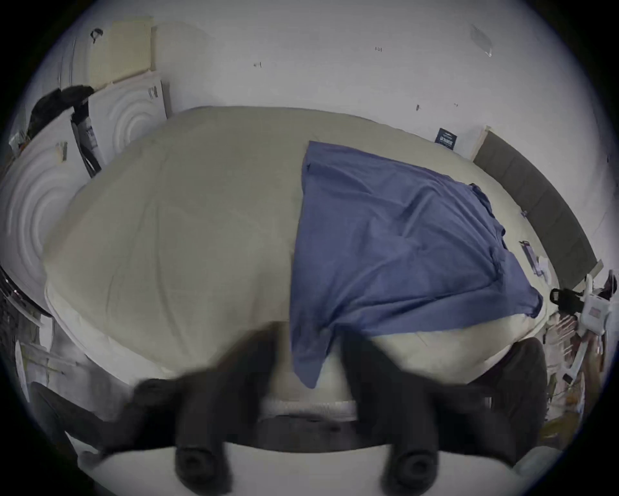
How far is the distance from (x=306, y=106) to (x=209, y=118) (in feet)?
1.816

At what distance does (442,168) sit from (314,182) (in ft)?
1.958

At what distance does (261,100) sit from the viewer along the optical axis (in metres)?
0.815

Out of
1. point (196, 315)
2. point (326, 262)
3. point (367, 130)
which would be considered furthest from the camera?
point (367, 130)

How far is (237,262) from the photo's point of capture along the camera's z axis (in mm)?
213

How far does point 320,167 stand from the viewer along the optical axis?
1.131ft

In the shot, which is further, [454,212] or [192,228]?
[454,212]

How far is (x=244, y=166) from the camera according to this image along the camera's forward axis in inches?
13.18

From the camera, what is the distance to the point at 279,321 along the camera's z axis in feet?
0.598

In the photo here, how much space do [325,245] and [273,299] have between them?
0.324ft

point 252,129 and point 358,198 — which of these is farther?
point 252,129

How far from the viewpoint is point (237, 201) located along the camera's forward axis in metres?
0.272

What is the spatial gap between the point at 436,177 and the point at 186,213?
2.019ft

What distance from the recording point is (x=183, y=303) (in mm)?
173

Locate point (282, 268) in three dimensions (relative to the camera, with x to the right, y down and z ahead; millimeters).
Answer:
(-33, 23, 218)

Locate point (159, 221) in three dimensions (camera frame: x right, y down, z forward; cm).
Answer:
(-24.5, -4.5, 23.1)

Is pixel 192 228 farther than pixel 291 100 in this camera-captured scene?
No

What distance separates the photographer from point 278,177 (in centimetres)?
32.1

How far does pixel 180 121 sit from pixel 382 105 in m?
1.087

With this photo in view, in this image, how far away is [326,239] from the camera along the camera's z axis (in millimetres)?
249

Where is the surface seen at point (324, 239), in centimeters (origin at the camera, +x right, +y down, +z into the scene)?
(1.9, -1.3, 24.8)

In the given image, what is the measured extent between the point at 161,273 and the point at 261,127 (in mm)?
538

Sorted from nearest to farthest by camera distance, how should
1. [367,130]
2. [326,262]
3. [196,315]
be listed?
[196,315] → [326,262] → [367,130]
